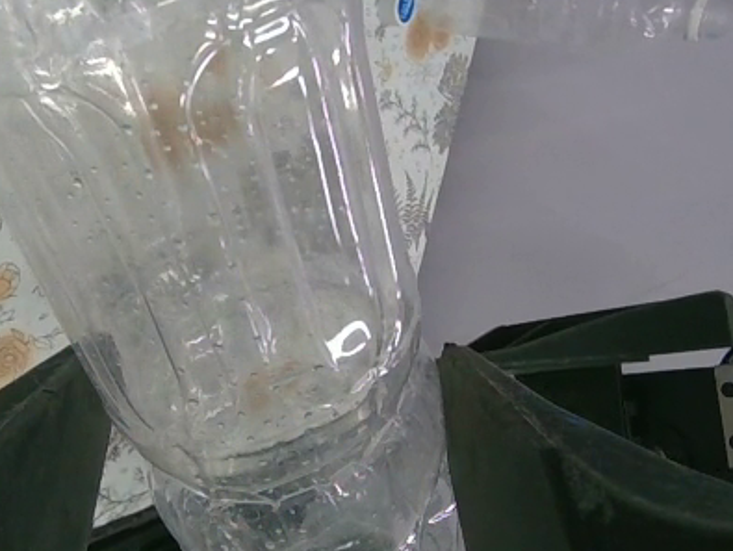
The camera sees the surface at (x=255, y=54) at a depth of 0.133 m.
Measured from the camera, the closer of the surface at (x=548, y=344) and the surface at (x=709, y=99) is the surface at (x=548, y=344).
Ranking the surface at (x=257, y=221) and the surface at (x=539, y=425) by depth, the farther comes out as the surface at (x=257, y=221).
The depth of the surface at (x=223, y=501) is 0.138 m.
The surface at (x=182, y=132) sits 0.126 m from the camera.
